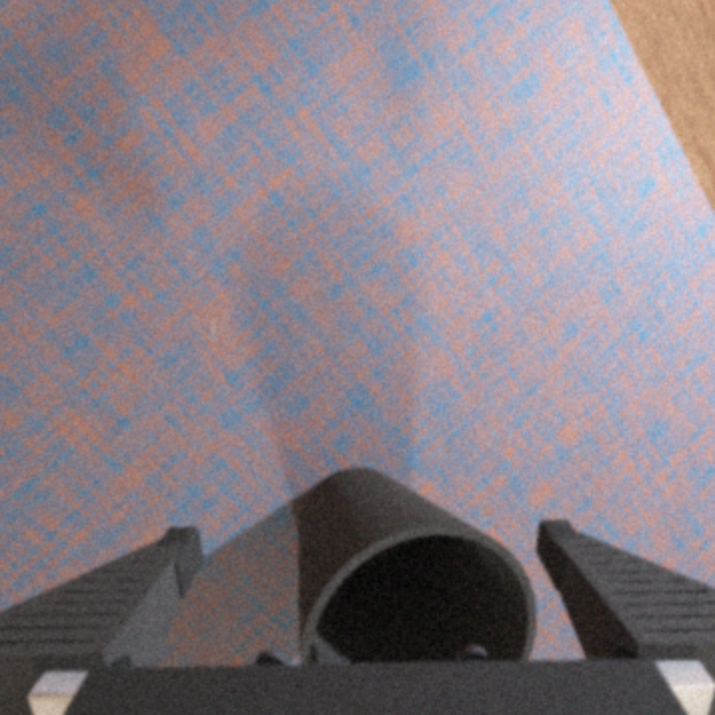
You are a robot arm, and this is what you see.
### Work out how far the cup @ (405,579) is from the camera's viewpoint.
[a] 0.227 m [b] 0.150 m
a

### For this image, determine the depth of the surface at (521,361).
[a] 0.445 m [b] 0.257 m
b

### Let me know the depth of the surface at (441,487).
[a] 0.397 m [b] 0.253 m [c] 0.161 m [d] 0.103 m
b

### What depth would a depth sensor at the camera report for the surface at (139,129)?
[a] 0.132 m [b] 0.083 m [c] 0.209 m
c

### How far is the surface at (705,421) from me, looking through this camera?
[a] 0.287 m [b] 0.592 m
a

